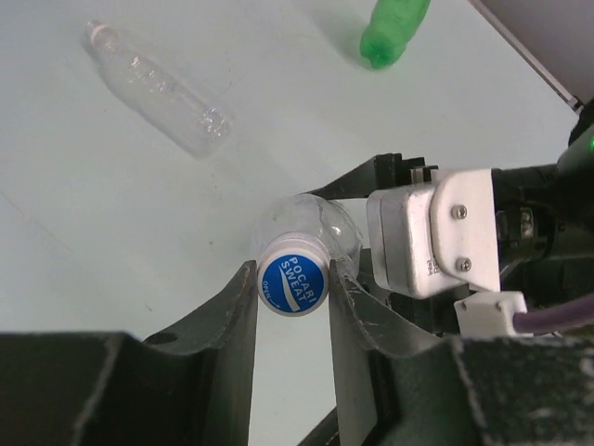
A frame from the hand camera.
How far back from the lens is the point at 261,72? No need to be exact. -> 490mm
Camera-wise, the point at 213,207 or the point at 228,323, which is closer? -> the point at 228,323
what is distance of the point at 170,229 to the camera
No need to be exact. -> 445mm
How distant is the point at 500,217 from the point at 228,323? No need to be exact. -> 167mm
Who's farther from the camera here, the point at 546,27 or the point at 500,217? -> the point at 546,27
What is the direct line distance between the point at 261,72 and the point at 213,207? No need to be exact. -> 195mm
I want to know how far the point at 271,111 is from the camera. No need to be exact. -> 483mm
